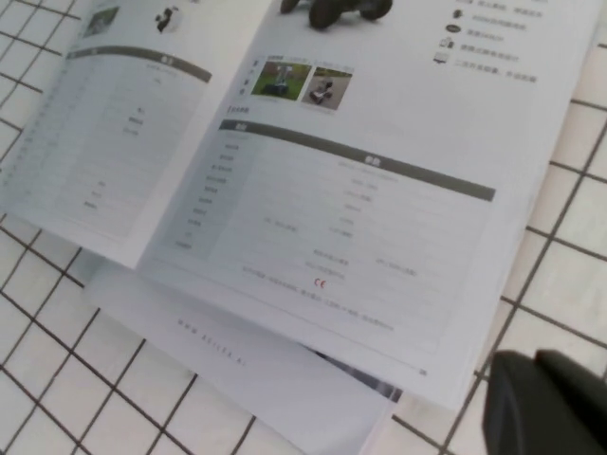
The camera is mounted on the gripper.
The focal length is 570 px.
Seen from the camera, of point (x=206, y=96) and point (x=455, y=232) the further one is point (x=206, y=96).
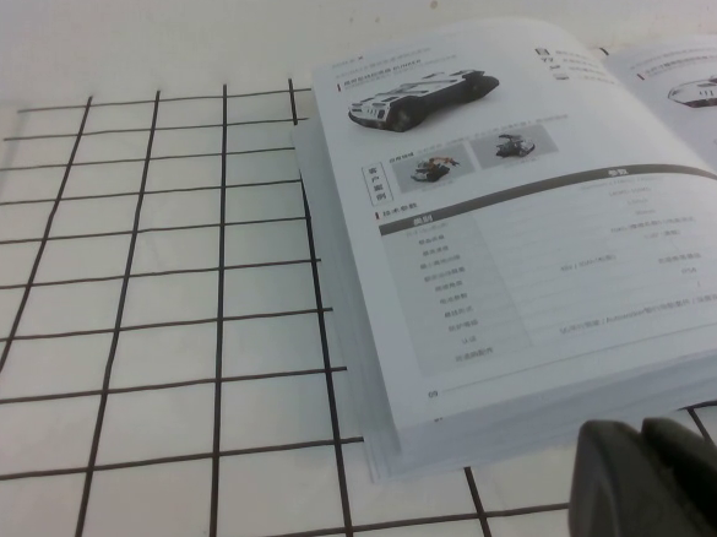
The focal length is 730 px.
Seen from the camera, of point (x=227, y=478) and point (x=297, y=336) the further one is point (x=297, y=336).
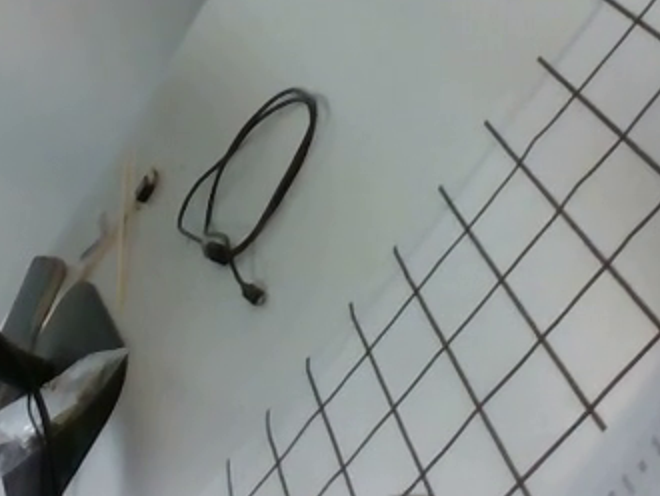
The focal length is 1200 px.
Seen from the camera, of point (x=647, y=47) and point (x=79, y=11) the further one is point (x=79, y=11).
